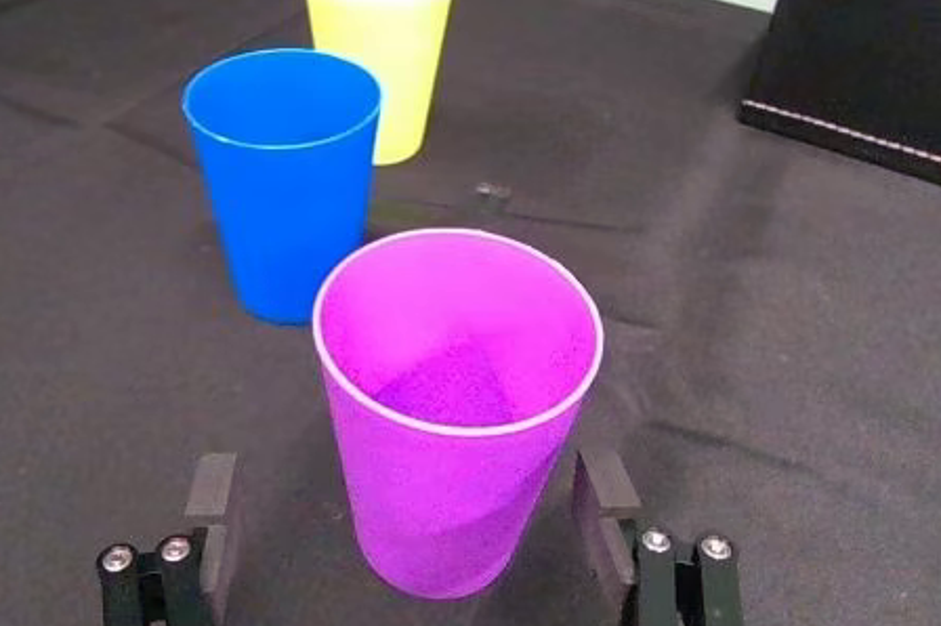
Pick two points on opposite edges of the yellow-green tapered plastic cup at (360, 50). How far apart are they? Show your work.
Actual size ≈ 5.5 cm
Endpoints: (311, 41), (439, 66)
Size in pixels = √((439 − 311)² + (66 − 41)²) = 130 px
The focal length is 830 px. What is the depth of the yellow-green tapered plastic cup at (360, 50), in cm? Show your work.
Depth = focal length × actual size / size in pixels = 830 × 5.5 / 130 = 35.1 cm
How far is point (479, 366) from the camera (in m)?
0.228
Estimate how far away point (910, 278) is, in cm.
31.8
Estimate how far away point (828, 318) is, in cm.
30.1
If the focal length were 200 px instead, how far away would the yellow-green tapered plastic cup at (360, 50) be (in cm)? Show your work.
Depth = focal length × actual size / size in pixels = 200 × 5.5 / 130 = 8.5 cm
